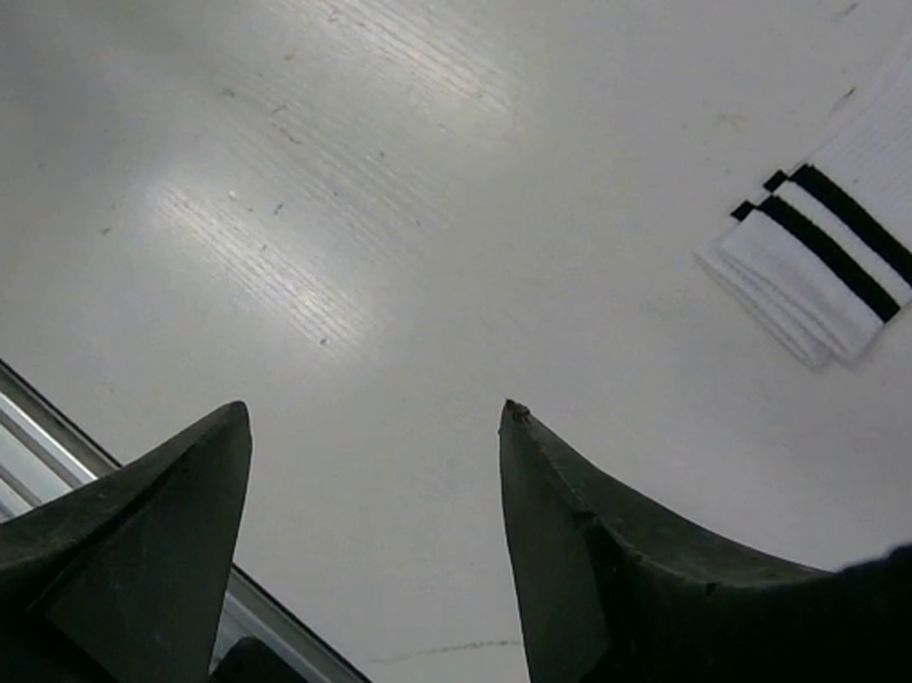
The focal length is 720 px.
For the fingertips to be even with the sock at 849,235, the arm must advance 0.15 m.
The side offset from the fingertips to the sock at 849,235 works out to 0.20 m to the right.
